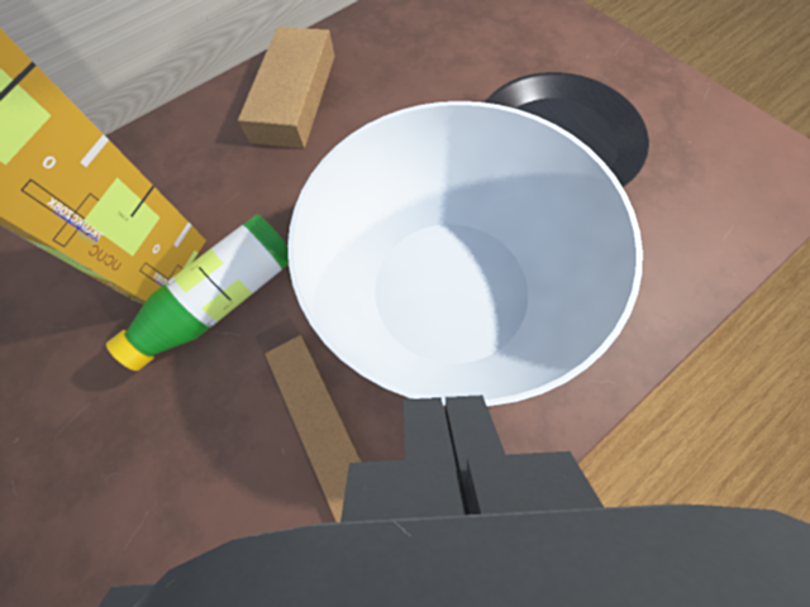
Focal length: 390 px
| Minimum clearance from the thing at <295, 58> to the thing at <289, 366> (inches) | 8.0 |
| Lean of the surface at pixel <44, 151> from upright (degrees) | 0 |
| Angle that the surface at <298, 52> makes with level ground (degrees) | 0 |
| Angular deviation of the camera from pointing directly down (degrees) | 22 |
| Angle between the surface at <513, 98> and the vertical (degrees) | 62 |
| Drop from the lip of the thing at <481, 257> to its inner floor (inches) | 3.6 |
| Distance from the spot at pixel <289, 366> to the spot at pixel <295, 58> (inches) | 12.6 |
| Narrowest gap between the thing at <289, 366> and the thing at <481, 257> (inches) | 1.8 |
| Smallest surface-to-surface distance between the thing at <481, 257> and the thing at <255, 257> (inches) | 1.7 |
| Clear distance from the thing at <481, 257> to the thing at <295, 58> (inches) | 4.7 |
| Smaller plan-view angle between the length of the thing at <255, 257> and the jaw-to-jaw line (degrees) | 41 |
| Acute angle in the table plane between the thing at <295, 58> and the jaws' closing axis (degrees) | 78 |
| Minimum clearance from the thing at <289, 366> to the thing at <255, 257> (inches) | 1.8 |
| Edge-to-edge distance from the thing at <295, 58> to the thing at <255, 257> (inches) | 4.1 |
